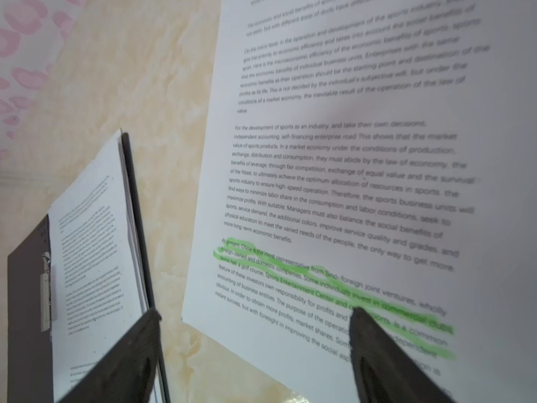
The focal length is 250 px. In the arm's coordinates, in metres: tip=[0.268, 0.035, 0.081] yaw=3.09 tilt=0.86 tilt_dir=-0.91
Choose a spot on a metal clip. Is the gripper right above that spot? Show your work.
Metal clip: pixel (46, 292)
Spot straight below the gripper: (320, 284)
Gap right in the picture ≈ -0.382 m
Gap up in the picture ≈ -0.057 m
Picture right, in the arm's axes = (cos(yaw), sin(yaw)) = (cos(3.09), sin(3.09)) = (-0.999, 0.052)
Picture up, in the arm's axes = (-sin(yaw), cos(yaw)) = (-0.052, -0.999)
Move = gap right × picture right + gap up × picture up = -0.382 × (-0.999, 0.052) + (-0.057) × (-0.052, -0.999) = (0.385, 0.037) m
New position = tip + move = (0.268, 0.035) + (0.385, 0.037) = (0.653, 0.072) m
Distance to move = √(0.385² + 0.037²) = 0.387 m
Lined up (within 0.02 m)? 0.387 ≥ 0.02, so no
